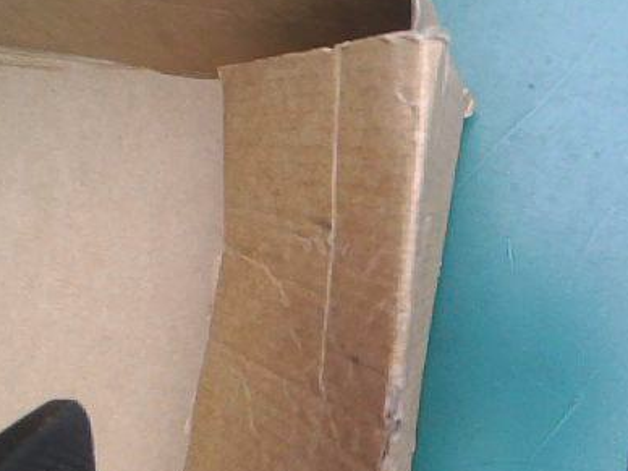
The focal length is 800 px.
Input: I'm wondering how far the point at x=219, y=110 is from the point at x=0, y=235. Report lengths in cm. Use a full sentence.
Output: The actual distance between the point at x=0, y=235 and the point at x=219, y=110 is close to 10.0 cm.
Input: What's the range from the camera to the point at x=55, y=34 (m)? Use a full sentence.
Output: The camera is separated from the point at x=55, y=34 by 0.286 m.
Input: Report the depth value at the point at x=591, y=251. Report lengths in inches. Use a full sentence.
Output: The estimated depth of the point at x=591, y=251 from the camera is 10.3 in.
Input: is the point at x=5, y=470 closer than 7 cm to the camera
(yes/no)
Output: no
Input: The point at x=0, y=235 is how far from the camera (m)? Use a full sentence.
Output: The depth of the point at x=0, y=235 is 0.317 m.
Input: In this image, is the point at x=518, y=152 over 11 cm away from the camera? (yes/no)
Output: yes
